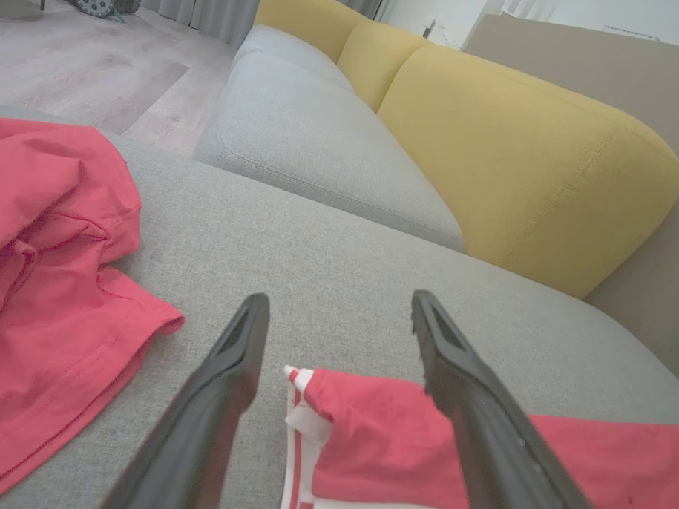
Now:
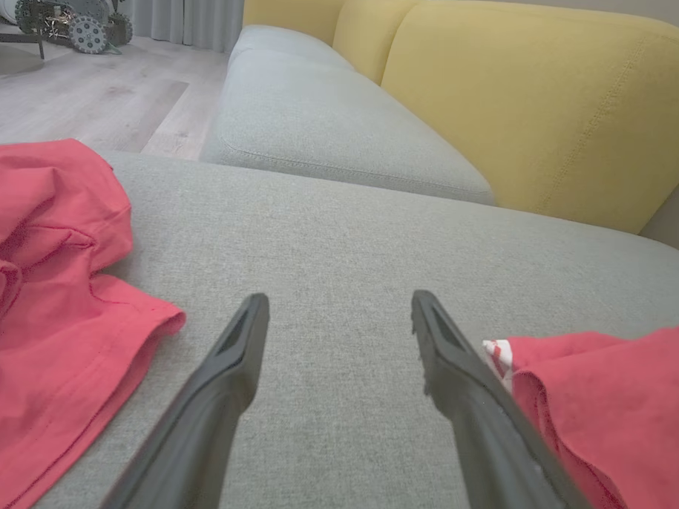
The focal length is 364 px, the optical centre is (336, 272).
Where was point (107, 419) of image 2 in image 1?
[103, 405]
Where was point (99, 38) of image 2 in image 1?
[105, 2]
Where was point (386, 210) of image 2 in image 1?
[368, 243]
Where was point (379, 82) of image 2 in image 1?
[376, 111]
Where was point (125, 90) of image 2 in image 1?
[123, 61]
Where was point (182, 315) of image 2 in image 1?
[181, 319]
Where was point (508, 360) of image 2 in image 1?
hidden
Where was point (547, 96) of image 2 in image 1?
[525, 162]
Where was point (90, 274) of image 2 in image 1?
[99, 265]
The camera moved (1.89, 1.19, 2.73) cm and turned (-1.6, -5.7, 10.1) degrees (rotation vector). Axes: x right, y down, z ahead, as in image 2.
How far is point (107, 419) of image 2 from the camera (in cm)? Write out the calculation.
In image 1: (103, 405)
Lens distortion: small
Without the rotation = (103, 405) rotated by (1.6, 5.7, -10.1) degrees = (177, 420)
Disparity in x = 177 - 107 = 70 px
Pixels from centre = 177 - 336 = -159 px
Depth = (focal length * move right - pixels from centre * move ahead) / disparity = (364 * 1.89 - (-159) * 2.73) / 70 = (687.96 - (-434.07)) / 70 = 1122.03 / 70 = 16.0 cm
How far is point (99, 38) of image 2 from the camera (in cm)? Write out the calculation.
In image 1: (105, 2)
Lens distortion: too large to triangulate
Depth ~ 212.5 cm
